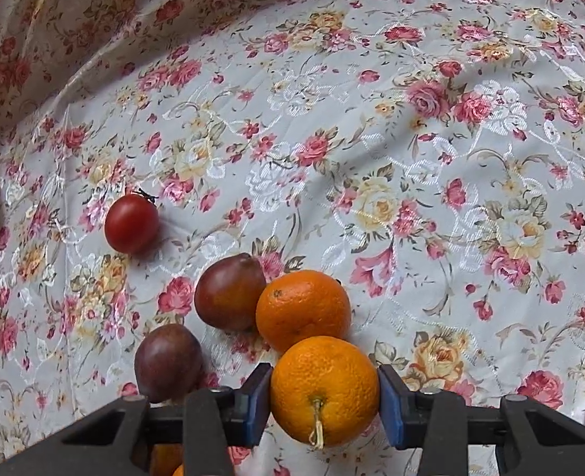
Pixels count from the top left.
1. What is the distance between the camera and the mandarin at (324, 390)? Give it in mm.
110
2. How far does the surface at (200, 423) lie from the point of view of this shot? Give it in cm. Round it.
8
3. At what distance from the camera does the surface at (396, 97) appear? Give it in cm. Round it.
22
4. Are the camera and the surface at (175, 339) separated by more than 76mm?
yes
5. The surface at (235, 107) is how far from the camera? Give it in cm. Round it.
25
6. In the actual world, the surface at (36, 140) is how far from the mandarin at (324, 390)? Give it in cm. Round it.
32
